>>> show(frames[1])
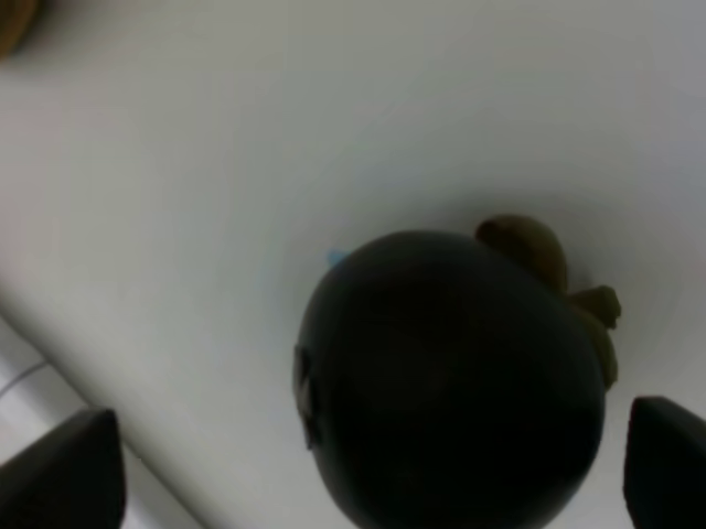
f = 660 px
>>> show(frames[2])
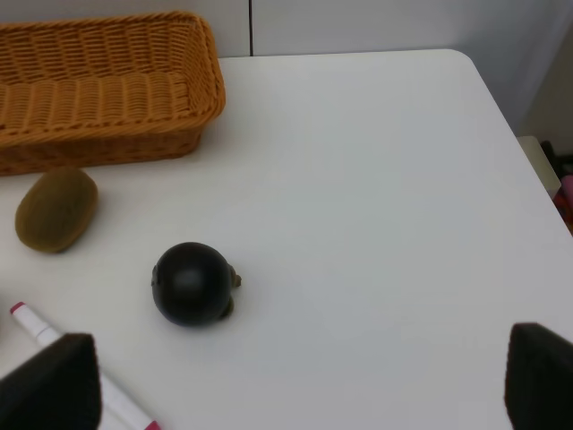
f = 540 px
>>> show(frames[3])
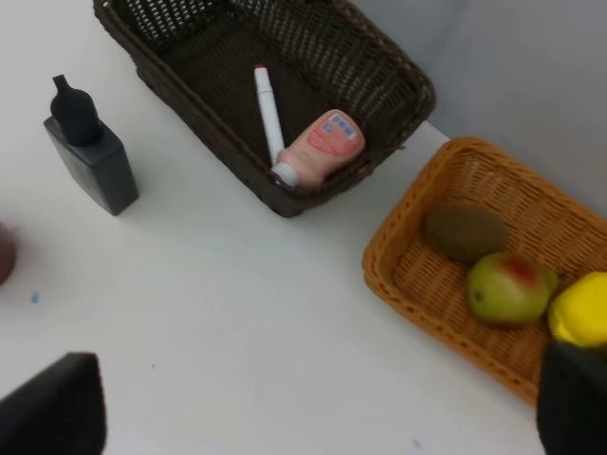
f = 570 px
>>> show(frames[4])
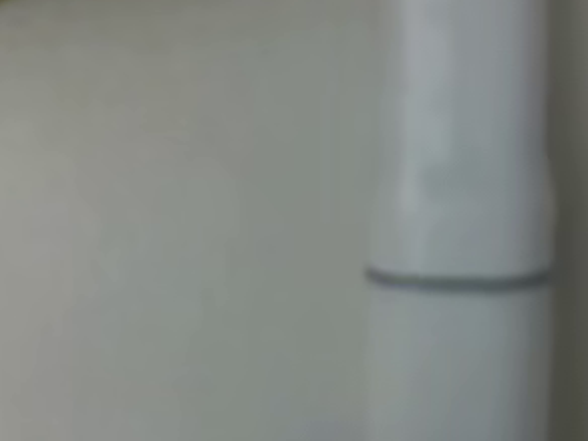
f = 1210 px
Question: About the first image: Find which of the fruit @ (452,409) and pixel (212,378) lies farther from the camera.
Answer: Pixel (212,378).

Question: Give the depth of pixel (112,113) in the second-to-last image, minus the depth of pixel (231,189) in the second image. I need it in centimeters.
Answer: 8.8 centimeters.

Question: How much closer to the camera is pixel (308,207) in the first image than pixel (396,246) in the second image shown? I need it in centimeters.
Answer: 31.1 centimeters.

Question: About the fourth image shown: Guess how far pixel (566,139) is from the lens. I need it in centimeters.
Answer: ~11.2 centimeters.

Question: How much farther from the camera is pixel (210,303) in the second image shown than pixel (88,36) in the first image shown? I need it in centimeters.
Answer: 22.3 centimeters.

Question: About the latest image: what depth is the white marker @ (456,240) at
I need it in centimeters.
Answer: ~10.1 centimeters.

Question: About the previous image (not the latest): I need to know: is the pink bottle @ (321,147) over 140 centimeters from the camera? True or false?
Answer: False.

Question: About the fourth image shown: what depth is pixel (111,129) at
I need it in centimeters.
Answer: ~11.8 centimeters.

